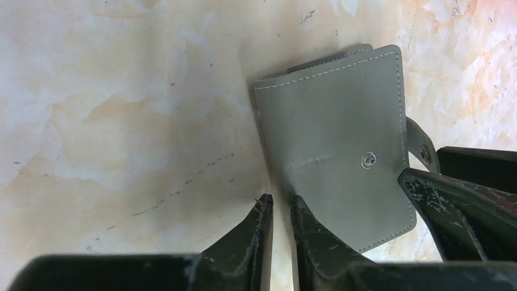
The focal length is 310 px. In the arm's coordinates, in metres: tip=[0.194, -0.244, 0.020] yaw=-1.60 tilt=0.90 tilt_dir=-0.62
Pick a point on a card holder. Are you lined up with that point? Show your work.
Card holder: at (337, 135)
Going straight down, the gripper lands at: (279, 202)
Gap right in the picture ≈ 0.024 m
Gap up in the picture ≈ 0.033 m
Picture right, in the arm's axes = (cos(yaw), sin(yaw)) = (cos(-1.60), sin(-1.60)) = (-0.029, -1.000)
Picture up, in the arm's axes = (-sin(yaw), cos(yaw)) = (1.000, -0.029)
Move = gap right · picture right + gap up · picture up = 0.024 · (-0.029, -1.000) + 0.033 · (1.000, -0.029) = (0.032, -0.025) m
Target = tip + move = (0.194, -0.244) + (0.032, -0.025) = (0.226, -0.269) m
Length of the move = √(0.032² + (-0.025)²) = 0.041 m
Lined up (within 0.02 m)? 0.041 ≥ 0.02, so no
